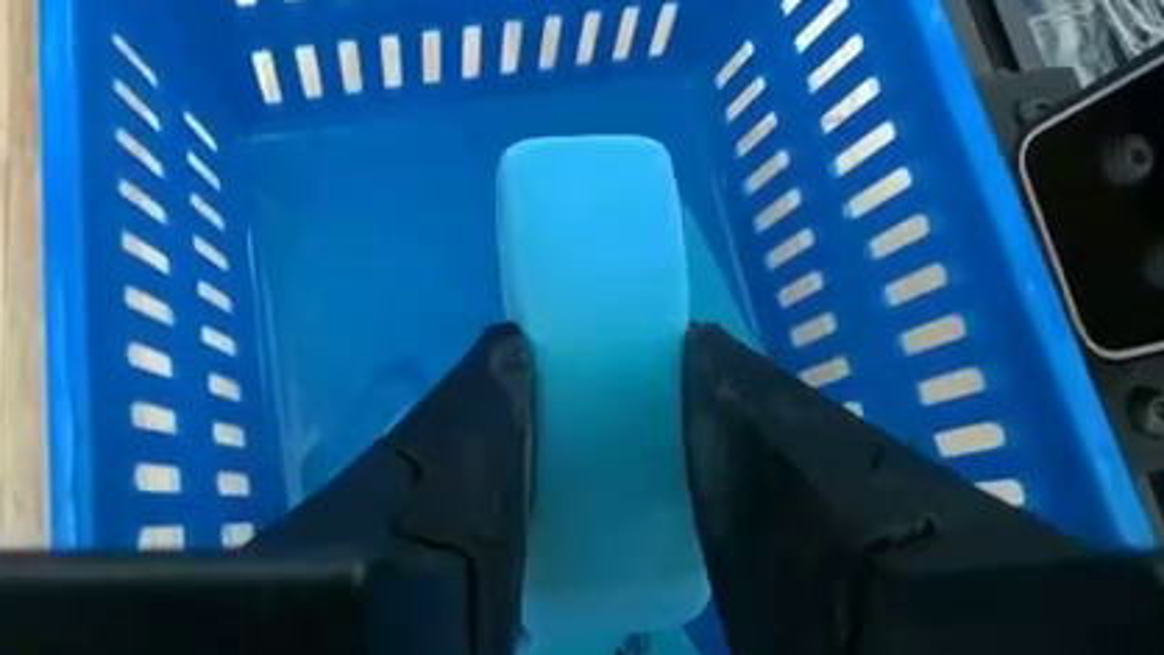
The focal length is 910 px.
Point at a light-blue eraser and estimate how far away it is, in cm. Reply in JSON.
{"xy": [591, 232], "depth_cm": 10.2}
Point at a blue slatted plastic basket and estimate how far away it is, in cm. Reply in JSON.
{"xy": [360, 6], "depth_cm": 13.8}
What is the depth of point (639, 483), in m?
0.095
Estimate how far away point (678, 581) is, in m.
0.094
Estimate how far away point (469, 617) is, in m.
0.060
